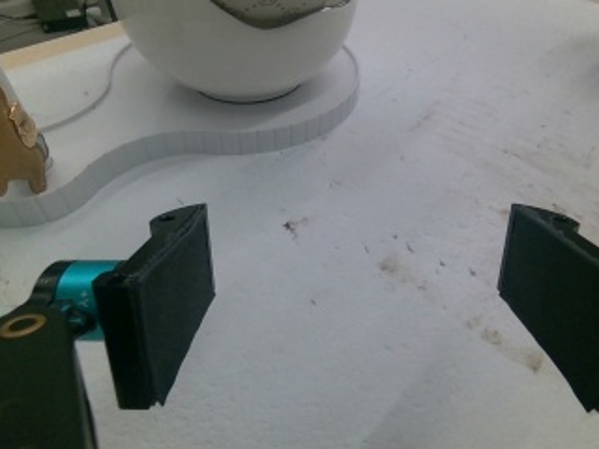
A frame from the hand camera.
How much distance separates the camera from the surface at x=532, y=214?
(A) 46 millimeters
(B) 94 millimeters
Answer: B
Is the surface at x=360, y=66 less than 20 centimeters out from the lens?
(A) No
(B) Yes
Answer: A
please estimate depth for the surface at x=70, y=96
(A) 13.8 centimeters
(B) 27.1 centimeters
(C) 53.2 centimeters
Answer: B
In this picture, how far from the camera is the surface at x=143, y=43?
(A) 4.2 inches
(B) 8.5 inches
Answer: B
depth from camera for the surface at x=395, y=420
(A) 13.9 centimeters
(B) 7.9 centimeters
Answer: A
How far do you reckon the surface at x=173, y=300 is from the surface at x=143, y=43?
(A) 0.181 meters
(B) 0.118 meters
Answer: A
